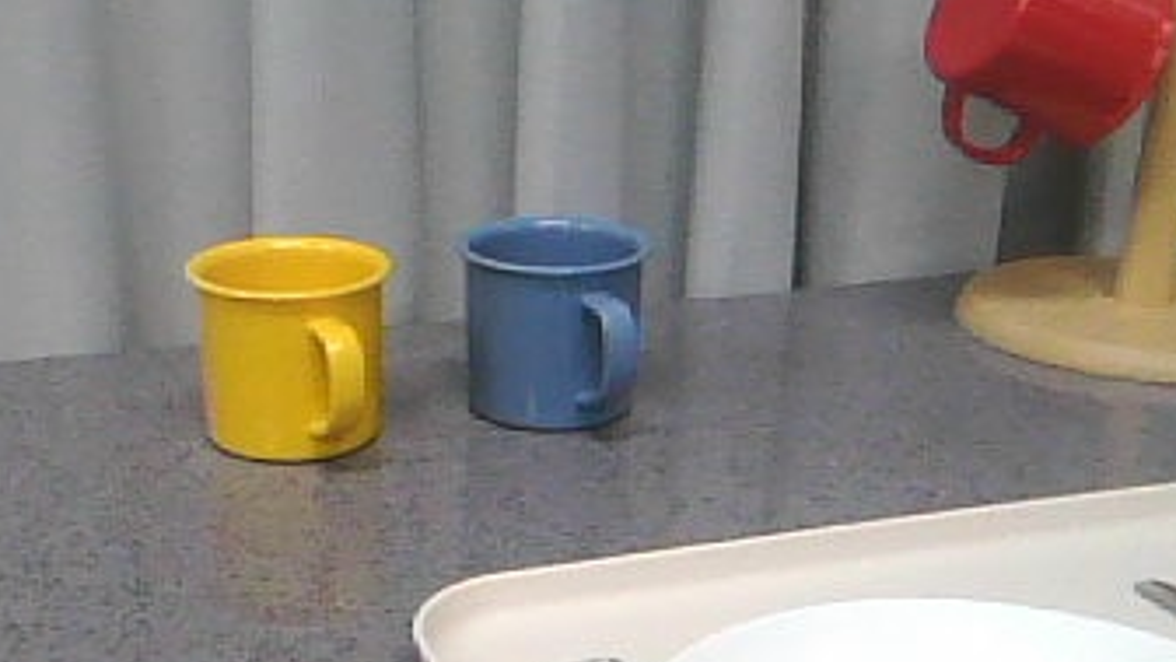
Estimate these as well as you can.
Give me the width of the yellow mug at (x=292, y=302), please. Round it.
3 in
